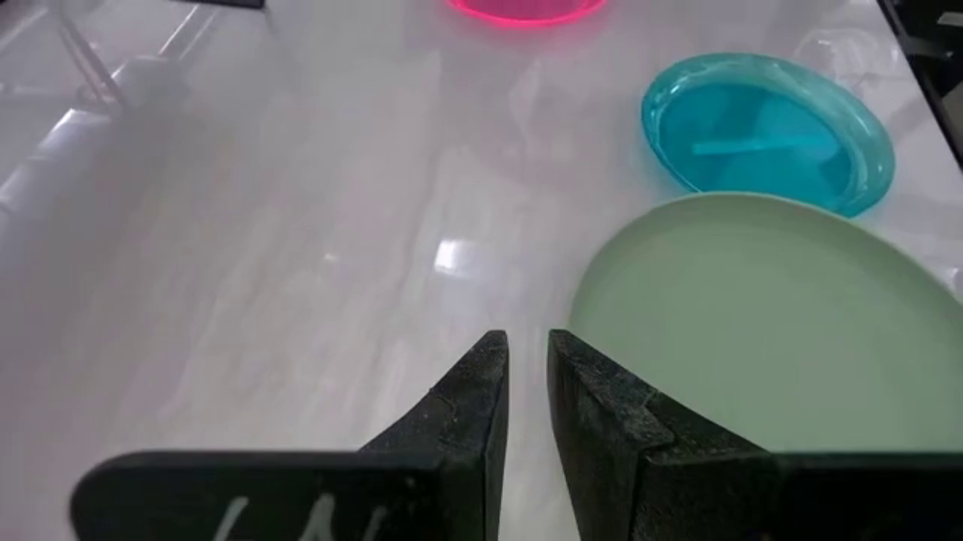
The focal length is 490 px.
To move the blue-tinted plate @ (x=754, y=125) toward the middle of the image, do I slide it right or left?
Left

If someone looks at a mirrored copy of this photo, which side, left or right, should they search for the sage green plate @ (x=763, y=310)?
Left

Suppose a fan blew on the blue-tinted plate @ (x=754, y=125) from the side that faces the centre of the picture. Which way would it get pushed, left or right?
Right

